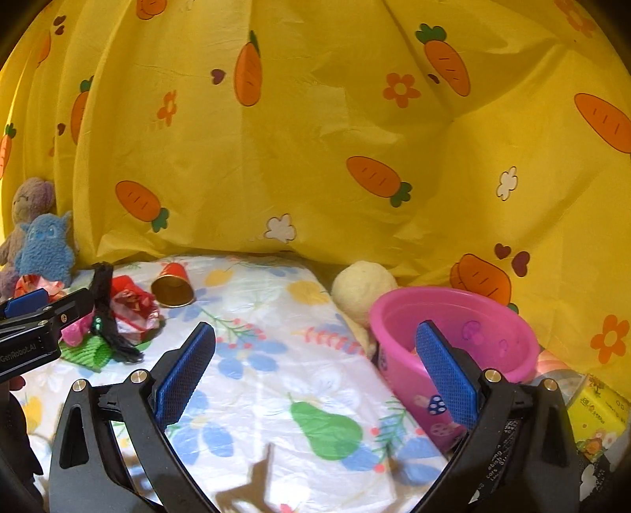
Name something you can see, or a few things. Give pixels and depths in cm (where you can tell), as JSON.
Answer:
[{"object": "yellow box", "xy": [600, 410]}, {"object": "cup", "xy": [174, 286], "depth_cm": 38.1}, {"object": "pink tub", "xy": [454, 339]}]

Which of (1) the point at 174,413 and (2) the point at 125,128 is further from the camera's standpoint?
(2) the point at 125,128

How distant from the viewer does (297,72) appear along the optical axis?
0.426 m

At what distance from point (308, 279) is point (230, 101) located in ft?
1.210

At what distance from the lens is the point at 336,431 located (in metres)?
0.199

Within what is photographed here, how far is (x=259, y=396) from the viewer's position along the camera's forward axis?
23.5cm

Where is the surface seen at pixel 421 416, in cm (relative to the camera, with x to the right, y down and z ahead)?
(12.2, 17.8, 21.3)

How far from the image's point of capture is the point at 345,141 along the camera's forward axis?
0.494m

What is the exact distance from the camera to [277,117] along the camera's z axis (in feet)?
1.354

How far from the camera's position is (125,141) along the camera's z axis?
15.17 inches

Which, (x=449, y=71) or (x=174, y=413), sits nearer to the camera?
(x=174, y=413)

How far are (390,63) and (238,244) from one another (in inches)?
20.05

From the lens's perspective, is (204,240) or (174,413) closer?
(174,413)

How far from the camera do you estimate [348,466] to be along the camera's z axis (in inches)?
6.29

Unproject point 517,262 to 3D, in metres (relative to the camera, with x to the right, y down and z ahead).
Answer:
(0.390, 0.008, 0.345)

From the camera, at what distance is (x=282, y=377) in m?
0.265

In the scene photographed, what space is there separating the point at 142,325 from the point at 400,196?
0.579 metres

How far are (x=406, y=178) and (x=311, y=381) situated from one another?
0.477 m
